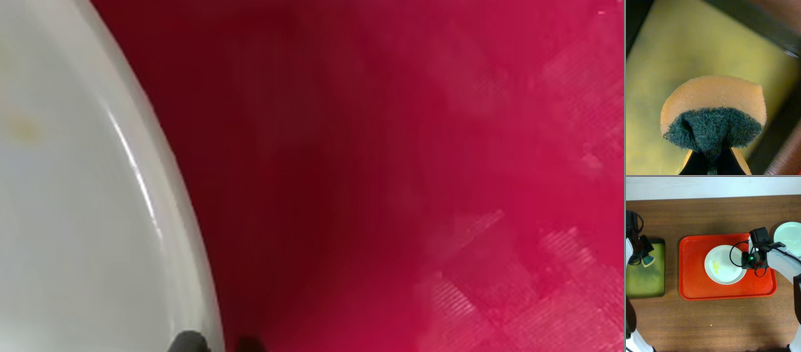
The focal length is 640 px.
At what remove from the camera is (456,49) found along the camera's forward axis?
94 millimetres

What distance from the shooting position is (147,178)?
0.098m

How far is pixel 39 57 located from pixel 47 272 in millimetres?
35

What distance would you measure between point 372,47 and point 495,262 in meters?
0.037

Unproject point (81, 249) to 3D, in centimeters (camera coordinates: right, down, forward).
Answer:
(-3.7, 1.2, 9.9)

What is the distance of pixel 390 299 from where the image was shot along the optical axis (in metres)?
0.103

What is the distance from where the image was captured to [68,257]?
100 mm

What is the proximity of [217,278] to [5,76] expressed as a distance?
0.048 metres

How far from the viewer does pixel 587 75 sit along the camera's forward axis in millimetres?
93

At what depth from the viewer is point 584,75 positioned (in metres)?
0.093

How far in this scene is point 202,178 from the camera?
0.102 m

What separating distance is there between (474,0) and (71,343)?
0.083 meters

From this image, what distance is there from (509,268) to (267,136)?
4.1 centimetres

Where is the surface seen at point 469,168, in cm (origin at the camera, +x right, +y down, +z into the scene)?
(2.3, -0.1, 9.8)

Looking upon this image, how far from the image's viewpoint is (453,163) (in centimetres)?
9.8

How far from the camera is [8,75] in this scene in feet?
0.310

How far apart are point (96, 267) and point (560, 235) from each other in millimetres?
70

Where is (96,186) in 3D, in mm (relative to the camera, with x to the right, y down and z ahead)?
(-34, 2, 97)
